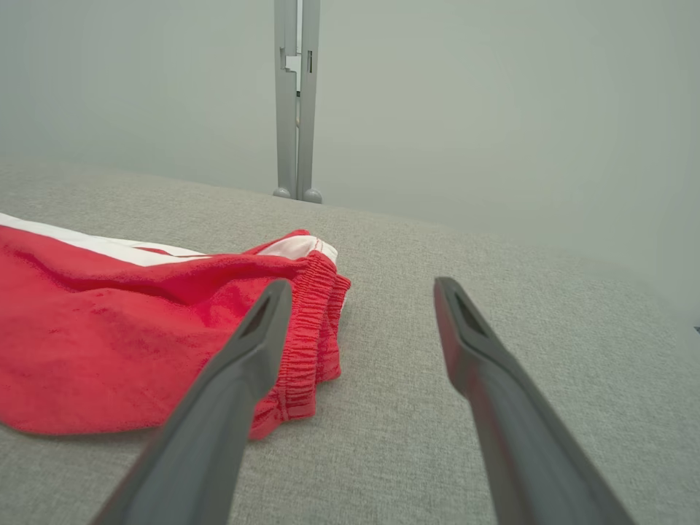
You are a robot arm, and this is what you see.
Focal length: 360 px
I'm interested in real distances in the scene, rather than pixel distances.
Measured point to point, the spot at pixel 547,73 and the spot at pixel 635,345 are 491 millimetres apart.
Of the spot at pixel 547,73 and the spot at pixel 327,477, the camera is closer to the spot at pixel 327,477.
From the lens, the spot at pixel 333,39 is about 616 millimetres away.
Along the camera's viewing axis, the spot at pixel 347,152 is 721 millimetres out.
The spot at pixel 635,345 is more remote from the camera than the spot at pixel 84,371 by 107 millimetres.
